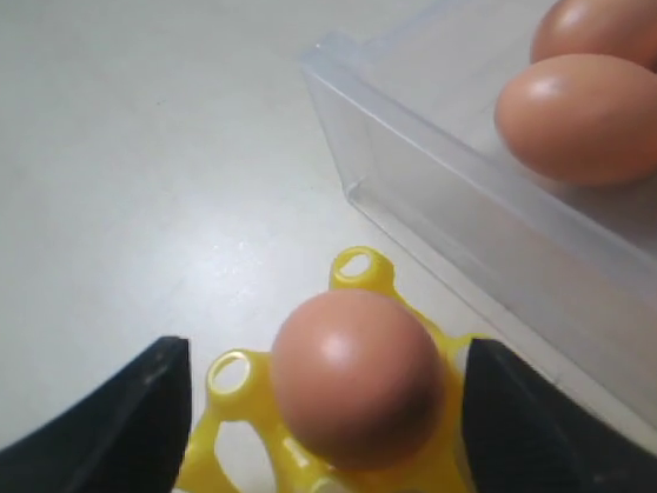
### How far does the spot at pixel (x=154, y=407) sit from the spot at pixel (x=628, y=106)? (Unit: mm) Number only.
154

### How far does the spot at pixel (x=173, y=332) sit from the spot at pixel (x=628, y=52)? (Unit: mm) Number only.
198

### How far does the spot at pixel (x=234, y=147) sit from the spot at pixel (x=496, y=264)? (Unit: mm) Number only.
155

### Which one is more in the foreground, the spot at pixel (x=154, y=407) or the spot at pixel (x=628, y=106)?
spot at pixel (x=154, y=407)

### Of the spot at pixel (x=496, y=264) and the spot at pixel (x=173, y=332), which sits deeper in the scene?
spot at pixel (x=173, y=332)

